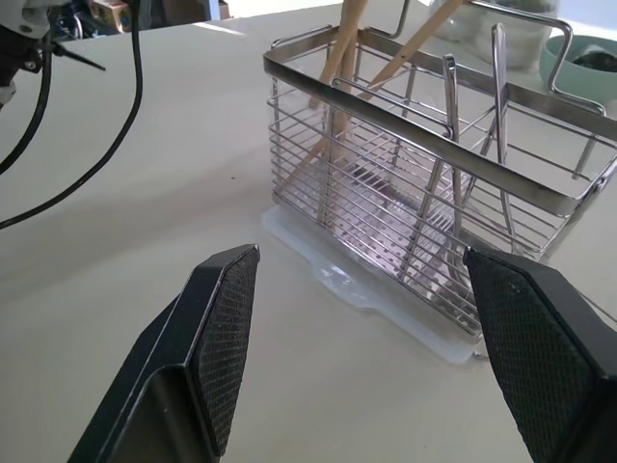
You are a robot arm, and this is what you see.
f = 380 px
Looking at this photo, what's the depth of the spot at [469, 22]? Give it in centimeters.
56.7 cm

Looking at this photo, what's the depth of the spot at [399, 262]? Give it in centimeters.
28.1 cm

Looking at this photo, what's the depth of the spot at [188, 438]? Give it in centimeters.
6.2 cm

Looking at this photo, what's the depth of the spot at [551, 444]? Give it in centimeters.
6.4 cm

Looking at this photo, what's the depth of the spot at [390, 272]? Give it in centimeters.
27.6 cm

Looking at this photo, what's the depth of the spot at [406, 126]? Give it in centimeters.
18.7 cm

